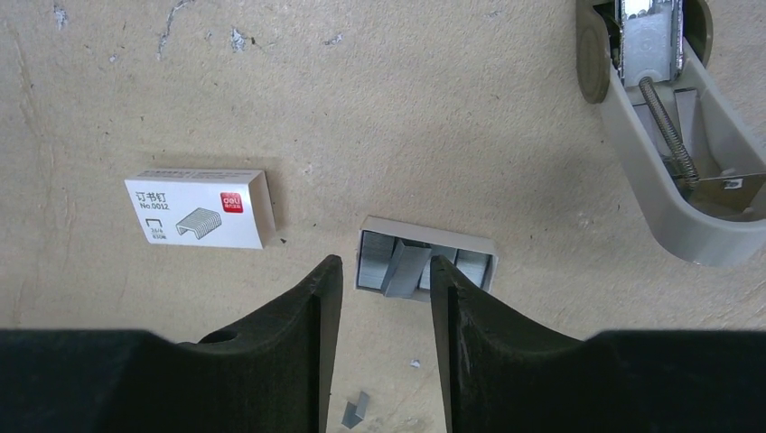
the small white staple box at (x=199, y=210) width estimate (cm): 3.2
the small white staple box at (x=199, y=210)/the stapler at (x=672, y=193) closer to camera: stapler
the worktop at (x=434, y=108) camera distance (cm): 14.4
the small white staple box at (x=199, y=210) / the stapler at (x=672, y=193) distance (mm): 157
